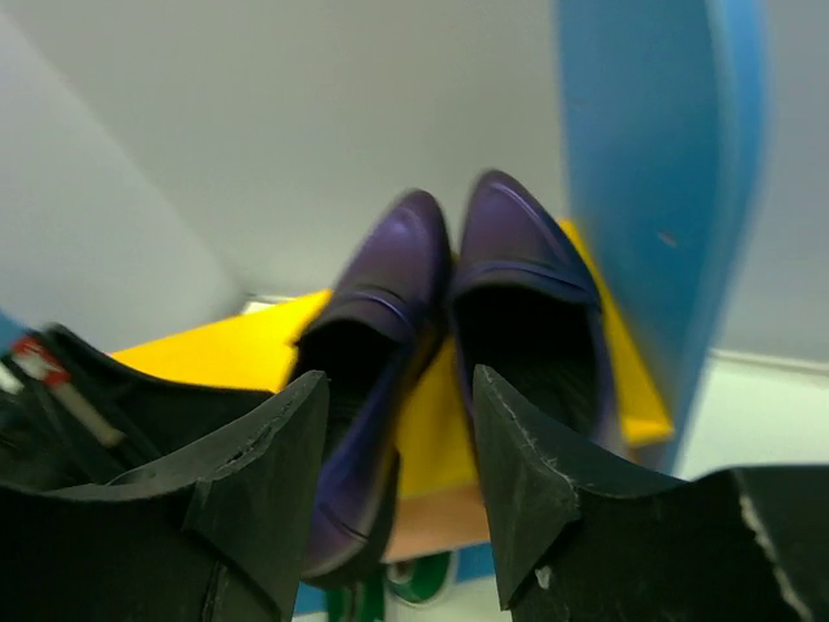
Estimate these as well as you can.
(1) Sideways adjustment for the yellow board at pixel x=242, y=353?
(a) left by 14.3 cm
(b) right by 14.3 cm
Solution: (a)
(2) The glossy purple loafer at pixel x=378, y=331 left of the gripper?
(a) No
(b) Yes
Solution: (b)
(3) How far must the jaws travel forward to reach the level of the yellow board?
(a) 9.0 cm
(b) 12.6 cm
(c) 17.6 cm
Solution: (c)
